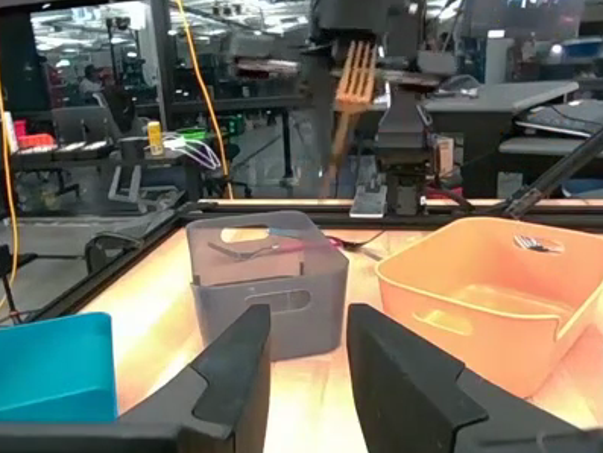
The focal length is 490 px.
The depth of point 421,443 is 0.07 m.
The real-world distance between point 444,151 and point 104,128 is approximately 2.09 m.
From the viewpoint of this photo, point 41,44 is 3.65 m away.
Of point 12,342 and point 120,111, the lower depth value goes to point 12,342.
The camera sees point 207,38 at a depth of 3.56 m.
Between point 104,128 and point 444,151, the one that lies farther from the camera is point 104,128.
